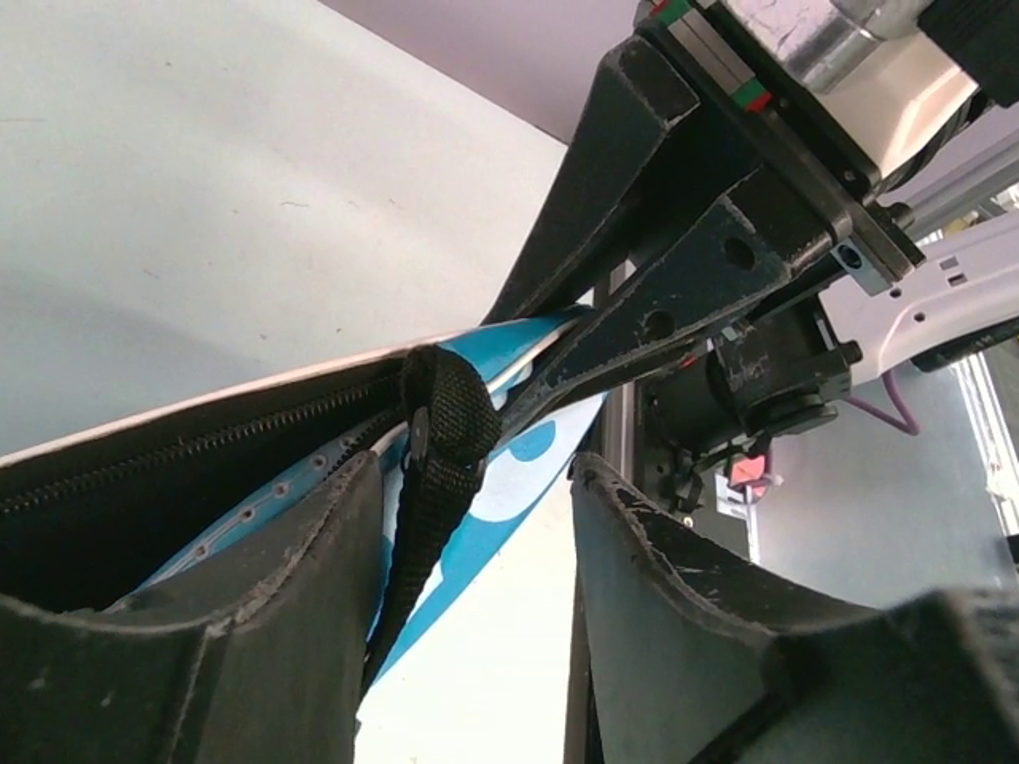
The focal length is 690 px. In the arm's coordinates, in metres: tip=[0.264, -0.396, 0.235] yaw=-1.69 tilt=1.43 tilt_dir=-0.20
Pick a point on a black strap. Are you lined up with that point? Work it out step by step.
Black strap: at (452, 417)
Going straight down, the gripper lands at: (475, 466)
Offset right in the picture ~ -0.007 m
Offset up in the picture ~ 0.008 m
Picture right, in the arm's axes = (cos(yaw), sin(yaw)) = (cos(-1.69), sin(-1.69)) = (-0.119, -0.993)
Picture up, in the arm's axes = (-sin(yaw), cos(yaw)) = (0.993, -0.119)
Move = offset right * picture right + offset up * picture up = -0.007 * (-0.119, -0.993) + 0.008 * (0.993, -0.119) = (0.009, 0.006) m
Target = tip + move = (0.264, -0.396) + (0.009, 0.006) = (0.273, -0.390) m
Length of the move = sqrt(0.009**2 + 0.006**2) = 0.011 m
Lined up (within 0.02 m)? 0.011 < 0.02, so yes
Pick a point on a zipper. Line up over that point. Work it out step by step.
Zipper: at (35, 500)
Going straight down, the gripper lands at: (475, 466)
Offset right in the picture ~ -0.080 m
Offset up in the picture ~ -0.017 m
Picture right, in the arm's axes = (cos(yaw), sin(yaw)) = (cos(-1.69), sin(-1.69)) = (-0.119, -0.993)
Picture up, in the arm's axes = (-sin(yaw), cos(yaw)) = (0.993, -0.119)
Move = offset right * picture right + offset up * picture up = -0.080 * (-0.119, -0.993) + (-0.017) * (0.993, -0.119) = (-0.007, 0.081) m
Target = tip + move = (0.264, -0.396) + (-0.007, 0.081) = (0.257, -0.315) m
Length of the move = sqrt((-0.007)**2 + 0.081**2) = 0.081 m
Lined up to begin with (within 0.02 m)? 0.081 >= 0.02, so no
